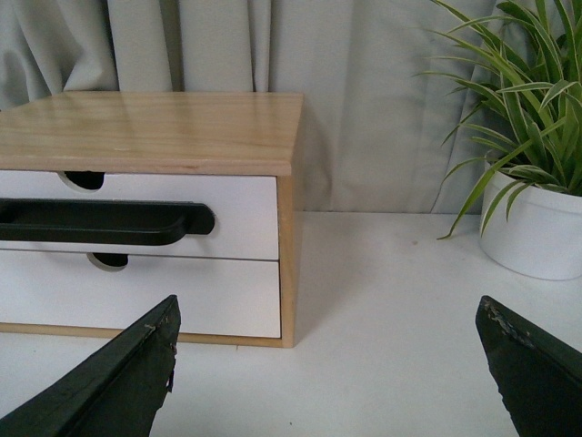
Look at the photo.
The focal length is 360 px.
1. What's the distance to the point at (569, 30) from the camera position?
Roughly 446 mm from the viewpoint.
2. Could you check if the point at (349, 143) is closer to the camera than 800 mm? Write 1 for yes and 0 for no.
1
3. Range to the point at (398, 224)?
Looks like 617 mm.
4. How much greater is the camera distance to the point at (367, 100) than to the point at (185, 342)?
Estimated 153 mm.
